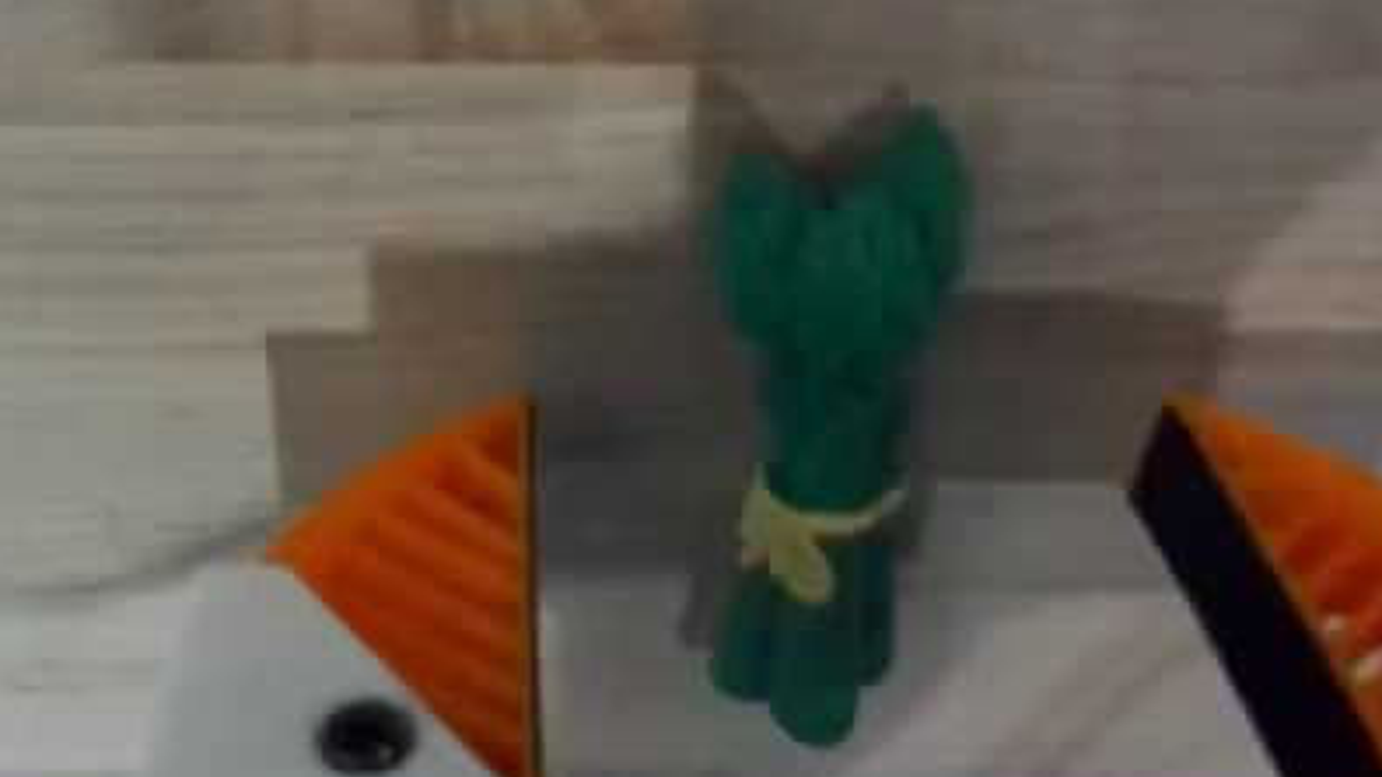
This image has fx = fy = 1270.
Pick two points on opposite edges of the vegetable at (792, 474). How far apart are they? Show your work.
True span: about 9.6 cm
Opposite edges: (751, 698), (858, 116)
Span in the image = sqrt((858 - 751)^2 + (698 - 116)^2) = 592 px
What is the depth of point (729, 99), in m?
0.177
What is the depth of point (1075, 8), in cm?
17.2
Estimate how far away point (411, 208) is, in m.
0.184
